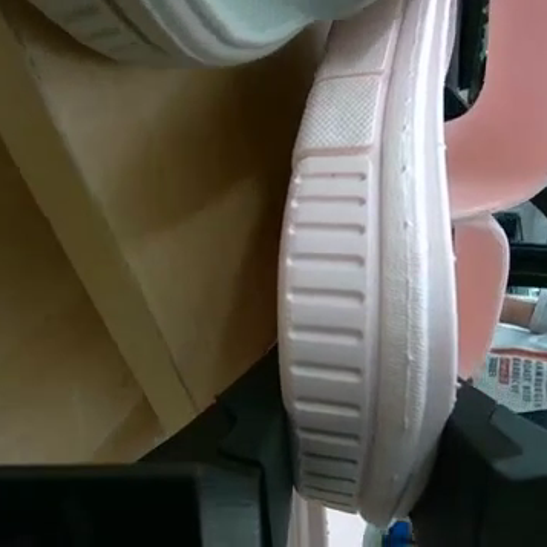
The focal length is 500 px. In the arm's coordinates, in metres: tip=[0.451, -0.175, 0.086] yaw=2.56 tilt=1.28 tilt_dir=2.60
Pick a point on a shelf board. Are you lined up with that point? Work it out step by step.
Shelf board: pixel (114, 226)
Spot straight below the gripper: (80, 327)
Error right in the image ≈ -0.029 m (as if seen from straight overhead; perspective puts the point's pixel right of the landing spot)
Error up in the image ≈ 0.035 m
Image right, in the arm's axes = (cos(yaw), sin(yaw)) = (cos(2.56), sin(2.56)) = (-0.836, 0.549)
Image up, in the arm's axes = (-sin(yaw), cos(yaw)) = (-0.549, -0.836)
Move = error right × image right + error up × image up = -0.029 × (-0.836, 0.549) + 0.035 × (-0.549, -0.836) = (0.005, -0.045) m
Goal = tip + move = (0.451, -0.175) + (0.005, -0.045) = (0.456, -0.220) m
Distance to move = √(0.005² + (-0.045)²) = 0.045 m
Lined up (within 0.02 m)? 0.045 ≥ 0.02, so no
